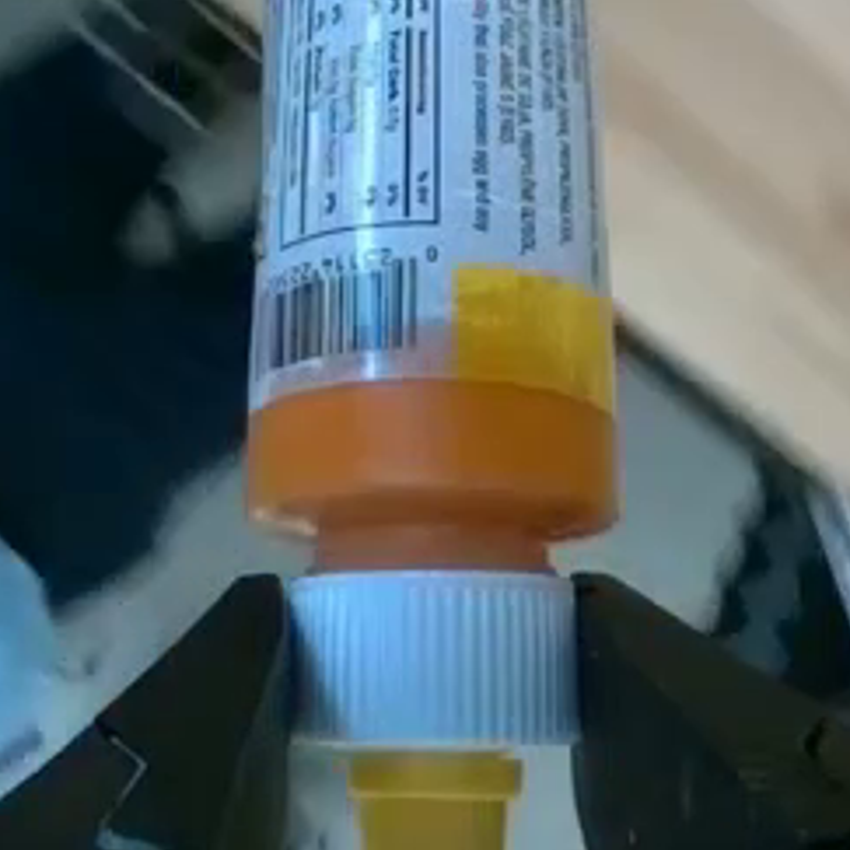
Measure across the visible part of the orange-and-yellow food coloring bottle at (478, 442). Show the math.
True size: about 3.3 cm
Endpoints: (250, 442), (613, 442)
Apparent size = 613 - 250 = 363 px
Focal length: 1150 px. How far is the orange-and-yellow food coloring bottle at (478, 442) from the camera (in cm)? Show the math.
Depth = focal length * true size / apparent size = 1150 * 3.3 / 363 = 10.5 cm
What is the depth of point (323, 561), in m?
0.100
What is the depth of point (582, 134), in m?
0.108
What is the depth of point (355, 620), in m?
0.094
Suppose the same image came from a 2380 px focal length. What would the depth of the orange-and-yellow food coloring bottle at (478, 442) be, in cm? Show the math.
Depth = focal length * true size / apparent size = 2380 * 3.3 / 363 = 21.6 cm
